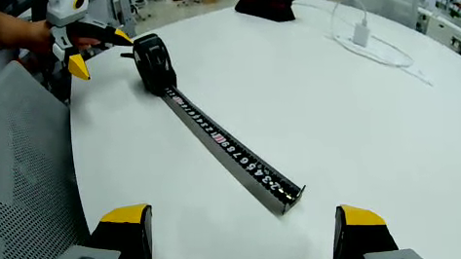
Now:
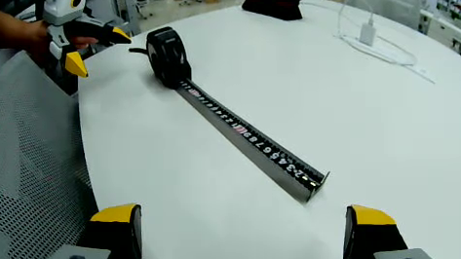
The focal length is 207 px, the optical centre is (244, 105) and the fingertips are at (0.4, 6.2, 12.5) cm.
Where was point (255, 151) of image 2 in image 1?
[232, 161]
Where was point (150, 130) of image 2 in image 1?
[135, 138]
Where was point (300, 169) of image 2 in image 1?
[276, 182]
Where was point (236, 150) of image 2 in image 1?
[214, 160]
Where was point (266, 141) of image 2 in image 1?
[243, 151]
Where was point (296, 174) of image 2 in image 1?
[272, 187]
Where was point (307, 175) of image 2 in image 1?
[283, 188]
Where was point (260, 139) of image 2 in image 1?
[238, 149]
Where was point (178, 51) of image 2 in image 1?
[162, 58]
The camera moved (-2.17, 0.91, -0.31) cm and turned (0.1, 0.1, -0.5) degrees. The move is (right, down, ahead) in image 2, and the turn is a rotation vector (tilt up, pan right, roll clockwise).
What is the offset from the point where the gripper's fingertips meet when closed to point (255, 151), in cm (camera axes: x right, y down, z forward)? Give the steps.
Same point in image 1: (232, 161)
Lens distortion: small
Without the rotation = (232, 161) rotated by (-0.1, -0.1, 0.5) degrees = (231, 161)
Parallax in x = 231 - 255 = -24 px
Pixels from centre = 231 - 244 = -13 px
Depth = (focal length · move right - pixels from centre · move ahead) / parallax = (207 · (-2.17) - (-13) · (-0.31)) / (-24) = (-449.19 - 4.03) / (-24) = -453.22 / (-24) = 18.9 cm
Right of the camera = (x - centre x) · depth / focal length = (255 - 244) · 18.9 / 207 = 1.0 cm
Down from the camera = (y - centre y) · depth / focal length = (151 - 105) · 18.9 / 207 = 4.2 cm
Offset = (right, down, depth) - fingertips = (1.0, 4.2, 18.9) - (0.4, 6.2, 12.5) = (0.6, -2.0, 6.4) cm
Between the fingers? no
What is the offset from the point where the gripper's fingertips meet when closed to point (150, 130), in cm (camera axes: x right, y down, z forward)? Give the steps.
Same point in image 1: (135, 138)
Lens distortion: too large to triangulate
Estimated depth ≈ 22.0 cm
Right of the camera ≈ -10.8 cm
Down from the camera ≈ 2.9 cm
Offset = (right, down, depth) - fingertips = (-10.8, 2.9, 22.0) - (0.4, 6.2, 12.5) = (-11.2, -3.3, 9.5) cm
Between the fingers? no
